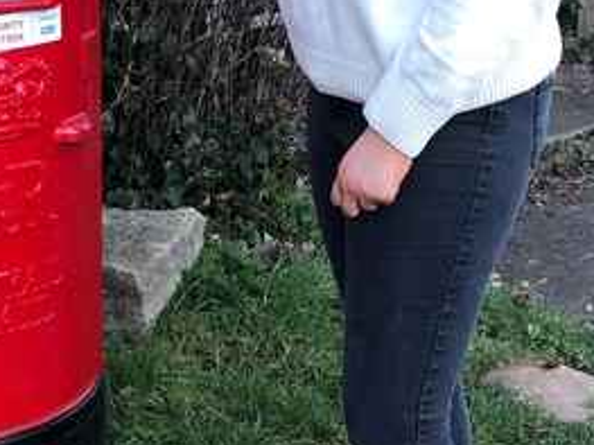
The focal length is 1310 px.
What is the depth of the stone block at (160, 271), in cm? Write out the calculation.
Edge pixels: (141, 209), (141, 335)
Physical size ≈ 34.4 cm
Apparent size = 335 - 209 = 126 px
Distance = focal length * physical size / apparent size = 1310 * 34.4 / 126 = 357.7 cm
